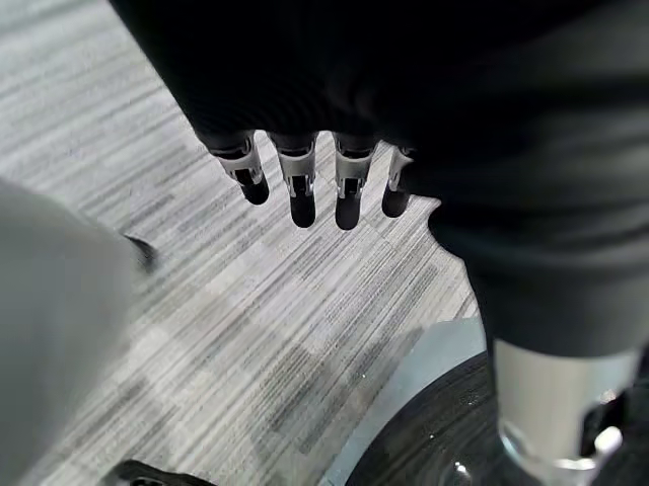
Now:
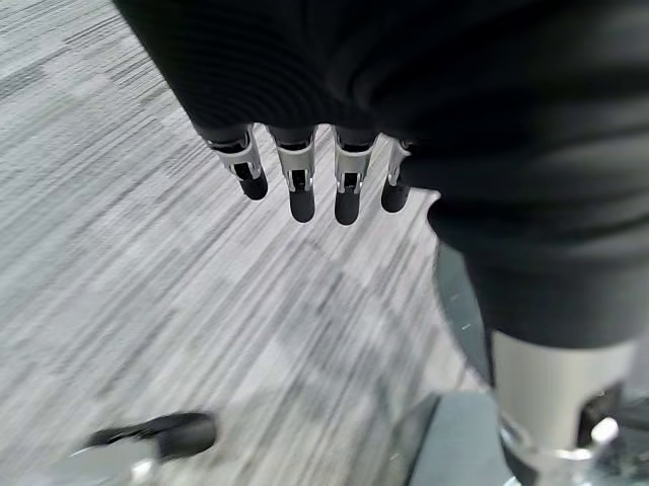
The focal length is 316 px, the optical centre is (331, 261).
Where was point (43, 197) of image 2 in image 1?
[87, 69]
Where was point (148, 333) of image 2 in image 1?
[157, 197]
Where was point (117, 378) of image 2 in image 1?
[124, 229]
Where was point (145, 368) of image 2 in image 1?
[150, 226]
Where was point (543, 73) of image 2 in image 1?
on the gripper
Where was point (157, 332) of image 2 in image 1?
[165, 198]
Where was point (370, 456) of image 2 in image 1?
[357, 363]
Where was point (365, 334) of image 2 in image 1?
[370, 249]
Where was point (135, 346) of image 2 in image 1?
[144, 206]
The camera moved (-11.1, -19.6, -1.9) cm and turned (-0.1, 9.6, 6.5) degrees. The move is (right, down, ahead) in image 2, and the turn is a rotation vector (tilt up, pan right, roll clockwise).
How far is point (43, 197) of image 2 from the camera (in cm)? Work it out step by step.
In image 1: (87, 69)
Lens distortion: small
Without the rotation = (87, 69) rotated by (0.1, -9.6, -6.5) degrees = (-37, 72)
Shift in y = 72 - 197 = -125 px
Pixels from centre = 72 - 261 = -189 px
Depth = (focal length × move down - pixels from centre × move ahead) / shift = (316 × (-19.6) - (-189) × (-1.9)) / (-125) = (-6193.6 - 359.1) / (-125) = -6552.7 / (-125) = 52.4 cm
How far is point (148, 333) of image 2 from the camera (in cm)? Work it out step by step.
In image 1: (157, 197)
Lens distortion: small
Without the rotation = (157, 197) rotated by (0.1, -9.6, -6.5) degrees = (73, 214)
Shift in y = 214 - 333 = -119 px
Pixels from centre = 214 - 261 = -47 px
Depth = (focal length × move down - pixels from centre × move ahead) / shift = (316 × (-19.6) - (-47) × (-1.9)) / (-119) = (-6193.6 - 89.3) / (-119) = -6282.9 / (-119) = 52.8 cm
